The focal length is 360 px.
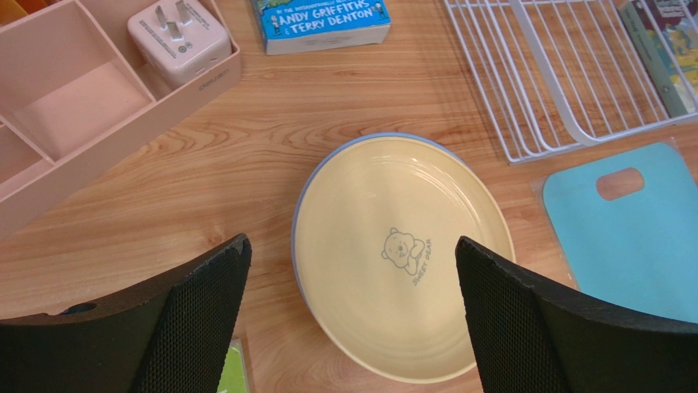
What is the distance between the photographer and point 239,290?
0.135 meters

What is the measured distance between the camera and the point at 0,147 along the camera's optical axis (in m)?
0.231

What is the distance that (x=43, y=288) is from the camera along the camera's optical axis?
255mm

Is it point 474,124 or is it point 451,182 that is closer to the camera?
point 451,182

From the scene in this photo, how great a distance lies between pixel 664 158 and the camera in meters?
0.466

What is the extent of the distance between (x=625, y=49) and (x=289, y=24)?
48.8 centimetres

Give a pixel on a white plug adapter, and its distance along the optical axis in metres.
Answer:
(176, 41), 0.266 metres

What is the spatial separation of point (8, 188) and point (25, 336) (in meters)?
0.292

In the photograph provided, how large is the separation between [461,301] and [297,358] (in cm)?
15.5

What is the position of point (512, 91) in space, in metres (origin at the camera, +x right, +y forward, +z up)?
(0.193, 0.429, 0.132)

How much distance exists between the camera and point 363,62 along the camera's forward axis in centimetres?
38.2

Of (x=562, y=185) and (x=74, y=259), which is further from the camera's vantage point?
(x=562, y=185)

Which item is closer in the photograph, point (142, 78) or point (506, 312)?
point (506, 312)

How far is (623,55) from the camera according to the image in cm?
50.2

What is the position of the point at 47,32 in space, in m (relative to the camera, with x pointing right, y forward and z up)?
(-0.201, 0.230, 0.110)

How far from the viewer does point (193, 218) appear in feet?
0.966

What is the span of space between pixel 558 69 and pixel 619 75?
0.352 ft

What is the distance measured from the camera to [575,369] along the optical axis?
68mm
